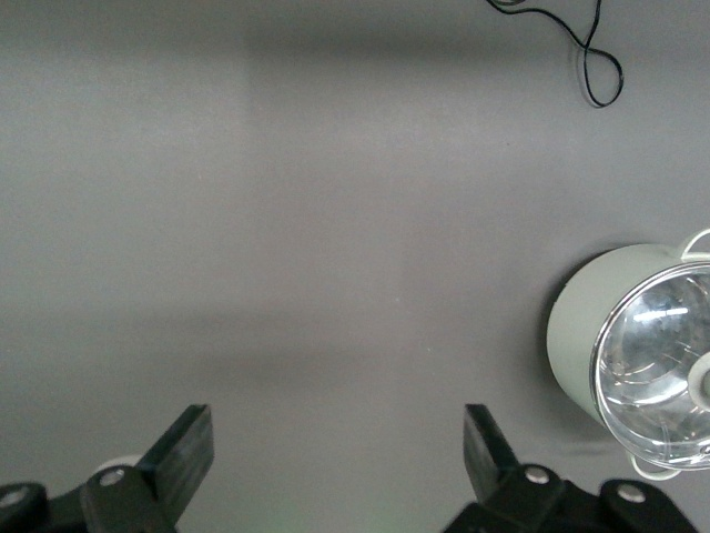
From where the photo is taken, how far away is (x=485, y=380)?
619mm

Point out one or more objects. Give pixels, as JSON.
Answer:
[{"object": "loose black cable", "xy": [599, 54]}, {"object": "glass lid", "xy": [627, 349]}]

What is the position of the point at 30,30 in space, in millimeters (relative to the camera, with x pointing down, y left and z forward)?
(-292, 402, 525)

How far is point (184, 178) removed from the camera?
0.560 m

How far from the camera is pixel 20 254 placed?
575 millimetres

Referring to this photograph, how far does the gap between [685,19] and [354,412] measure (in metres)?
0.672

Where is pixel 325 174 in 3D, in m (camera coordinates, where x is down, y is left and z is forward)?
(-0.122, 0.042, 0.562)

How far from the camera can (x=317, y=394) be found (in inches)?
24.34

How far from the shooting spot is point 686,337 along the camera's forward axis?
0.548 metres

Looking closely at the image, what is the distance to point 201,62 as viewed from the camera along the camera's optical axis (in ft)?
1.753

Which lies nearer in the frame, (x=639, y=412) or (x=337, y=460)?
(x=639, y=412)

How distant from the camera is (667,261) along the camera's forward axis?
481 millimetres

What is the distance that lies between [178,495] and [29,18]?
64.7 centimetres

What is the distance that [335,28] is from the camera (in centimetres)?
53.0

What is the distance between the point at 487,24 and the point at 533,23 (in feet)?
0.188

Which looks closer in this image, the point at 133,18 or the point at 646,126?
the point at 133,18

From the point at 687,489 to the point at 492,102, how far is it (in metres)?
0.655

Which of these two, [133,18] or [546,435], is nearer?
[133,18]
